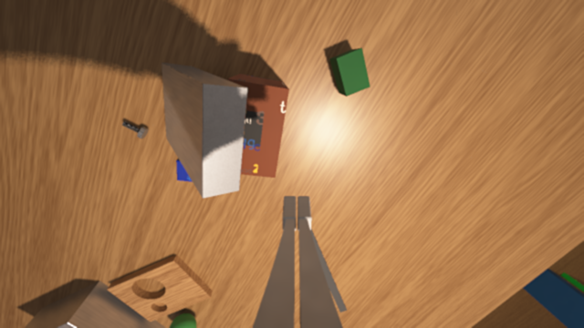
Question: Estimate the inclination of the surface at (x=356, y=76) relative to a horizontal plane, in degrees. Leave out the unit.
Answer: 0

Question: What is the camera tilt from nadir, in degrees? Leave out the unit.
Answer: 26

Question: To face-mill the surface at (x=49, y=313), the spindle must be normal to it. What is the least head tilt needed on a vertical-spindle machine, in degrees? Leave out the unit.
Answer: 90

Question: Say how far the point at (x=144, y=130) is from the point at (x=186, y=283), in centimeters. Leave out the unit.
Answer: 26

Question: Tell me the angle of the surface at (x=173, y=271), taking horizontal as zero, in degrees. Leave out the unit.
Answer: 0

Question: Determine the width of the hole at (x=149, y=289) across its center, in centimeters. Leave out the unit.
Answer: 5

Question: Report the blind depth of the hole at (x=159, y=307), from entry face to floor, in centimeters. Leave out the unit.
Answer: 1

